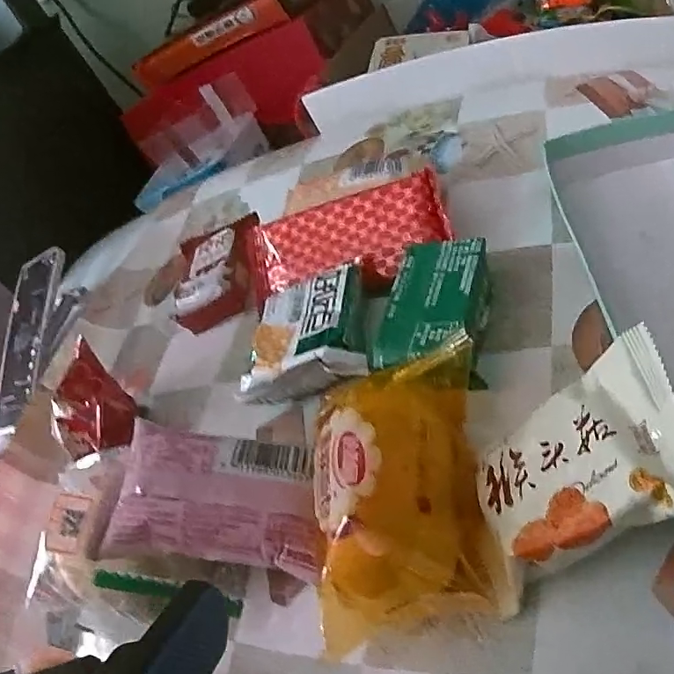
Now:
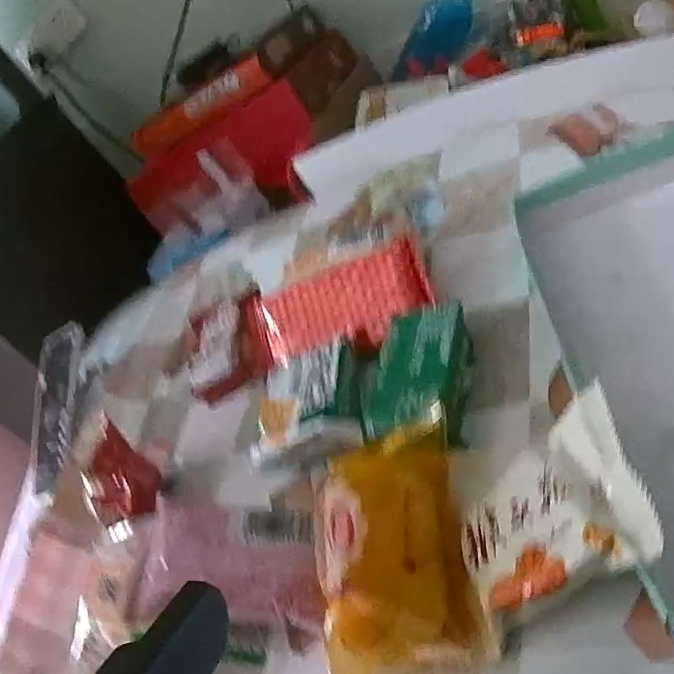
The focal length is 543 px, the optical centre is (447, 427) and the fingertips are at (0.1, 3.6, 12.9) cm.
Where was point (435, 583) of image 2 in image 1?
[449, 528]
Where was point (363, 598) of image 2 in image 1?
[373, 537]
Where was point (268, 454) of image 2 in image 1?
[261, 382]
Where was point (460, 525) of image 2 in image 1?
[477, 467]
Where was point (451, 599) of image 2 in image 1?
[465, 547]
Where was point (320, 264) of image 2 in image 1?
[330, 191]
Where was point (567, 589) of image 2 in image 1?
[605, 538]
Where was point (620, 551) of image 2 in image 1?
[671, 498]
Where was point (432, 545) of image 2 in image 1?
[447, 486]
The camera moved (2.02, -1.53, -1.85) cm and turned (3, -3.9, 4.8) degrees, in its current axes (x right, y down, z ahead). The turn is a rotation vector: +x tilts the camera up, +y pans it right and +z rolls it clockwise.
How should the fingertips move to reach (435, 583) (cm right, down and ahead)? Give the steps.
In image 1: (449, 528)
Lens distortion: small
Without the rotation = (449, 528) rotated by (-3, 3.9, -4.8) degrees = (496, 556)
Shift in x = 496 - 435 = 61 px
Pixels from centre = 496 - 447 = 49 px
Depth = (focal length * move right - pixels from centre * move ahead) / shift = (543 * 2.02 - 49 * (-1.85)) / 61 = (1096.86 - (-90.65)) / 61 = 1187.51 / 61 = 19.5 cm
Right of the camera ~ -0.4 cm
Down from the camera ~ 5.8 cm
From the fingertips = (right, down, depth) - fingertips = (-0.4, 5.8, 19.5) - (0.1, 3.6, 12.9) = (-0.5, 2.2, 6.6) cm
Would closing now pinch that exact spot? no
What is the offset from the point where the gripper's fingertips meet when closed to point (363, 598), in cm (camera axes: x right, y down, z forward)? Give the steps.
In image 1: (373, 537)
Lens distortion: small
Without the rotation = (373, 537) rotated by (-3, 3.9, -4.8) degrees = (420, 570)
Shift in x = 420 - 363 = 57 px
Pixels from centre = 420 - 447 = -27 px
Depth = (focal length * move right - pixels from centre * move ahead) / shift = (543 * 2.02 - (-27) * (-1.85)) / 57 = (1096.86 - 49.95) / 57 = 1046.91 / 57 = 18.4 cm
Right of the camera ~ -3.0 cm
Down from the camera ~ 6.1 cm
From the fingertips = (right, down, depth) - fingertips = (-3.0, 6.1, 18.4) - (0.1, 3.6, 12.9) = (-3.1, 2.5, 5.5) cm
Would closing now pinch that exact spot? no
